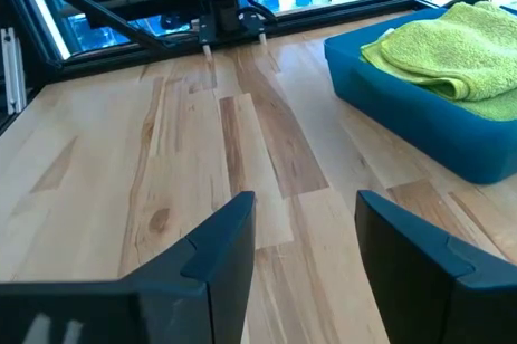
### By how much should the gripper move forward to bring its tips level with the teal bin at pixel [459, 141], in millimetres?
The teal bin at pixel [459, 141] is 175 millimetres ahead.

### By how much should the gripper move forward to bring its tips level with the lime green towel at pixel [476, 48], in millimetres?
The lime green towel at pixel [476, 48] is 264 millimetres ahead.

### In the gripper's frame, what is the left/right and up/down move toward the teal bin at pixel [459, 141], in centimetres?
In the gripper's own frame, pointing the fingers straight at the teal bin at pixel [459, 141] calls for a shift of 13.6 centimetres to the right and 4.4 centimetres down.

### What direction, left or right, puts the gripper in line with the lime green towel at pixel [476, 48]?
Right for the lime green towel at pixel [476, 48].

